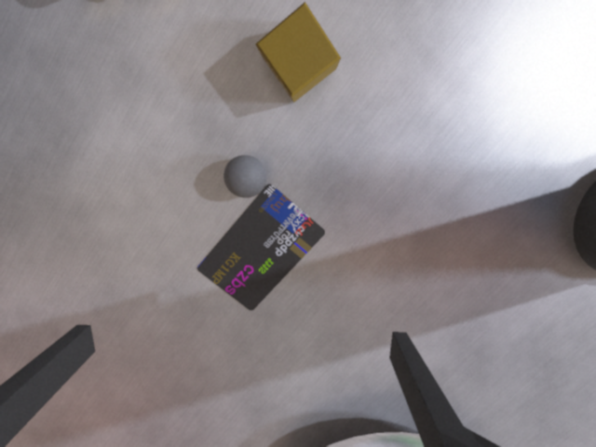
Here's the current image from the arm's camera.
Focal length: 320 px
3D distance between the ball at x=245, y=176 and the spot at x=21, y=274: 197 millimetres
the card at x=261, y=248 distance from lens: 232 millimetres
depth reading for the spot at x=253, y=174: 194 millimetres
